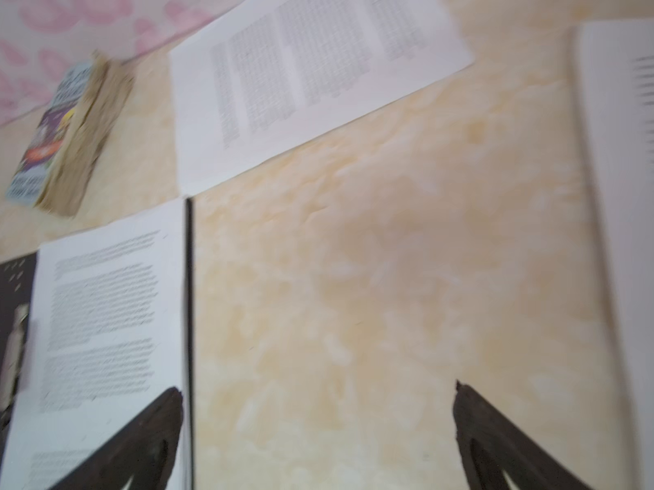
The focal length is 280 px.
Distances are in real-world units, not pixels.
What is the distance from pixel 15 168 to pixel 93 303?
0.999 feet

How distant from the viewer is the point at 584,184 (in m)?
0.187

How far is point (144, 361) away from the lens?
245 mm

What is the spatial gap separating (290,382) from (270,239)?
111mm

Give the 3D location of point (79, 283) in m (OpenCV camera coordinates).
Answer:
(-0.276, 0.040, 0.295)

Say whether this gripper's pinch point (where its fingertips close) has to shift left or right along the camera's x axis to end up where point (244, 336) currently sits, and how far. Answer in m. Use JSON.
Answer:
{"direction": "left", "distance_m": 0.064}

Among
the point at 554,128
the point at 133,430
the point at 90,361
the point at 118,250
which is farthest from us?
the point at 118,250

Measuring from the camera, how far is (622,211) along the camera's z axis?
0.583 feet

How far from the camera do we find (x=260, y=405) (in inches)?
8.23

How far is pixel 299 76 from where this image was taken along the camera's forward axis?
281 millimetres

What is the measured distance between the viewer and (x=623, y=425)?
0.154m

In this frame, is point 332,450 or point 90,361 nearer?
point 332,450

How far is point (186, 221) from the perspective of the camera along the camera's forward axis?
27.6cm

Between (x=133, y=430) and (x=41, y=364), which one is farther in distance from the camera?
(x=41, y=364)

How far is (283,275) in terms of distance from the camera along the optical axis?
230mm

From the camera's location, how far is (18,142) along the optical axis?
0.414 meters

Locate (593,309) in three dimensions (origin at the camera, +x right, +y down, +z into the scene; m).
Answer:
(0.158, 0.036, 0.170)

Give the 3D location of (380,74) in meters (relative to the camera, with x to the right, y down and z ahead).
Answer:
(0.048, -0.145, 0.253)

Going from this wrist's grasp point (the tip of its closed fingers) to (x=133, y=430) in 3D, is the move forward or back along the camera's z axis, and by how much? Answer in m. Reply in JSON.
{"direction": "back", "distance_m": 0.023}

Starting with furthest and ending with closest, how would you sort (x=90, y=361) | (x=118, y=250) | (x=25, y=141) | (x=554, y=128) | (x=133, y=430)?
1. (x=25, y=141)
2. (x=118, y=250)
3. (x=90, y=361)
4. (x=554, y=128)
5. (x=133, y=430)

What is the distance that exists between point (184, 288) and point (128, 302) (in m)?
0.070

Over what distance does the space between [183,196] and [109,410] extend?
200 mm

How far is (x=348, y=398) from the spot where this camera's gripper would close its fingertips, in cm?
11.3

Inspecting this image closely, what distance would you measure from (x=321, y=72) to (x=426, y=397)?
0.915 ft

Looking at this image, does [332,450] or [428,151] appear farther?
[428,151]

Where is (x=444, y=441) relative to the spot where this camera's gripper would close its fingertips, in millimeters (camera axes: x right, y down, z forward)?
(78, 63, 79)

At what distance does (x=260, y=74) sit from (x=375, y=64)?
0.125m
